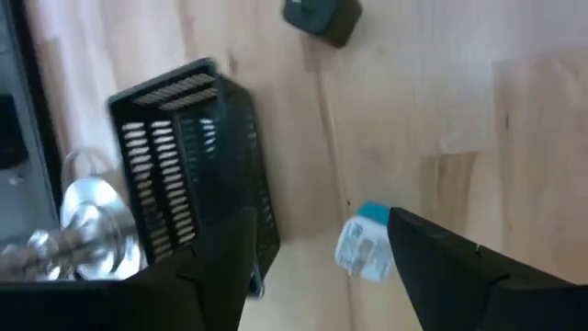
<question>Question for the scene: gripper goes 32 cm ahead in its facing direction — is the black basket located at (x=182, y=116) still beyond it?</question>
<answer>No.</answer>
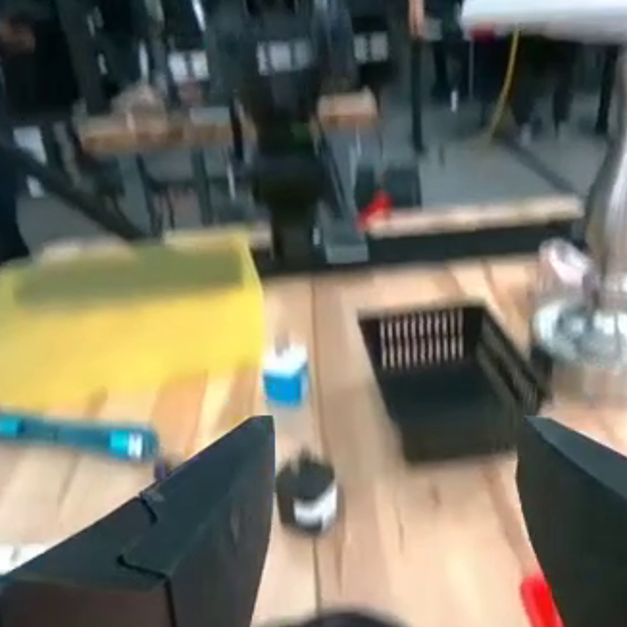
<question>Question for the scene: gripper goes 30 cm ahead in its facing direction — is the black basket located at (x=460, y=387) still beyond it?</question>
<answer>Yes.</answer>
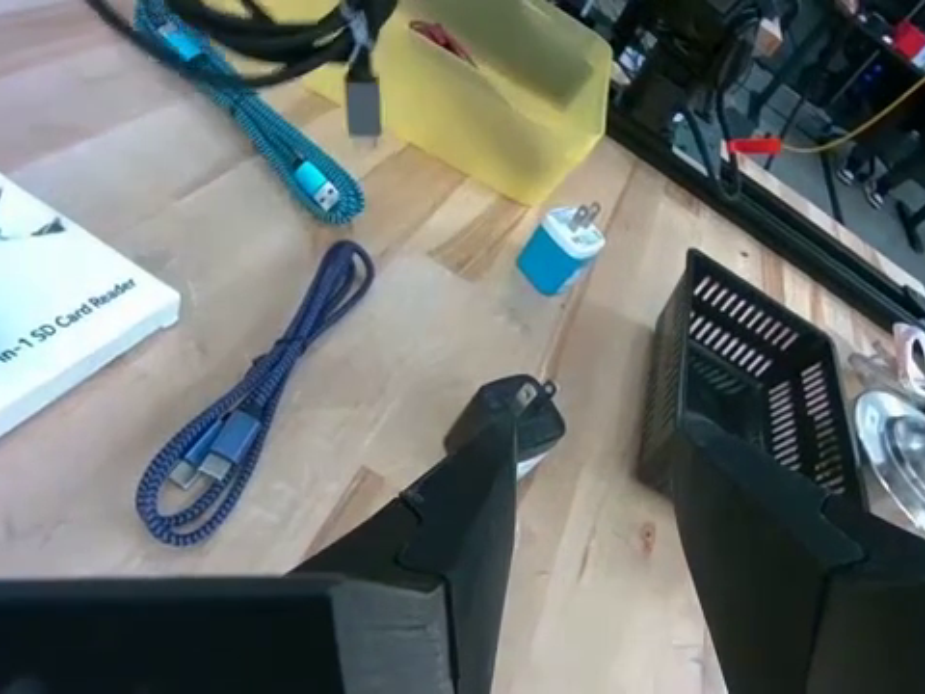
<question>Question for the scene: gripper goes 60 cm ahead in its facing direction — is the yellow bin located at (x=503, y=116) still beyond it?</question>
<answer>No.</answer>
